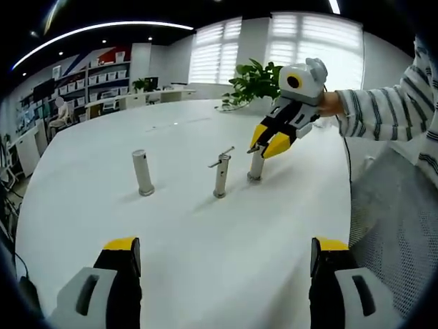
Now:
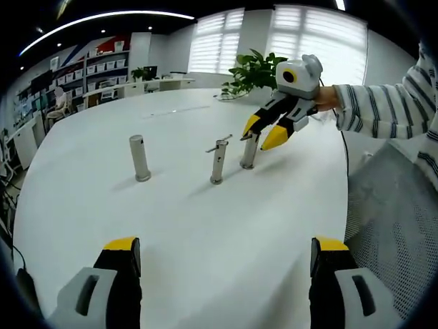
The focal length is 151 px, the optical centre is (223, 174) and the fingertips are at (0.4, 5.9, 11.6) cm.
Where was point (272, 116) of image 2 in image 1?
[278, 124]
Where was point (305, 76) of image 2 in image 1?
[310, 81]
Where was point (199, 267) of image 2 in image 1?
[203, 277]
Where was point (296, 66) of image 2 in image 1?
[301, 70]
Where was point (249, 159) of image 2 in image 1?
[256, 171]
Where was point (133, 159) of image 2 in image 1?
[136, 174]
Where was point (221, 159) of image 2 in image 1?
[224, 174]
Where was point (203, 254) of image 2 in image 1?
[207, 266]
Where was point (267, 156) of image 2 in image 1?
[271, 167]
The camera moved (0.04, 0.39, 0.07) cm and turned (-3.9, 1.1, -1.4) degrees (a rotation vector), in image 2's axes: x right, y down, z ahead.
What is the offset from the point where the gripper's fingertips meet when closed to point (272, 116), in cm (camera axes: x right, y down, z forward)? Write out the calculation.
Match in image 1: (278, 124)
Lens distortion: small
Corrected for the turn = (278, 124) rotated by (3.9, -1.1, 1.4) degrees = (277, 114)
Disparity in x = 277 - 272 = 5 px, too small to triangulate
Depth ≈ 24.7 cm
Right of the camera ≈ 8.9 cm
Down from the camera ≈ -10.4 cm
Offset = (right, down, depth) - fingertips = (8.9, -10.4, 24.7) - (0.4, 5.9, 11.6) = (8.5, -16.3, 13.1) cm
Between the fingers? no
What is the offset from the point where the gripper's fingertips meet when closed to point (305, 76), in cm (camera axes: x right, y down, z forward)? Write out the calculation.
Match in image 1: (310, 81)
Lens distortion: too large to triangulate
Depth ≈ 18.0 cm
Right of the camera ≈ 13.3 cm
Down from the camera ≈ -15.7 cm
Offset = (right, down, depth) - fingertips = (13.3, -15.7, 18.0) - (0.4, 5.9, 11.6) = (12.9, -21.6, 6.4) cm
Between the fingers? no
